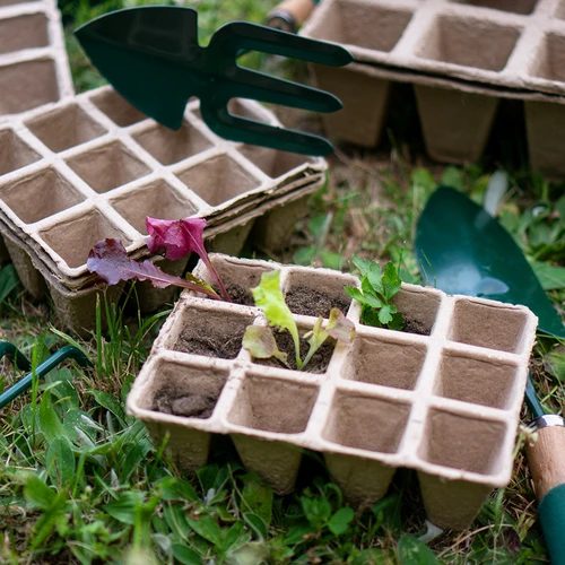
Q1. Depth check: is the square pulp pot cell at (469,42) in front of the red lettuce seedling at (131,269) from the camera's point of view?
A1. no

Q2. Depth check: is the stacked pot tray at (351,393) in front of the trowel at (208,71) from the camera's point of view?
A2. yes

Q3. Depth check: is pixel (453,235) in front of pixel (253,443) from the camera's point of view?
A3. no

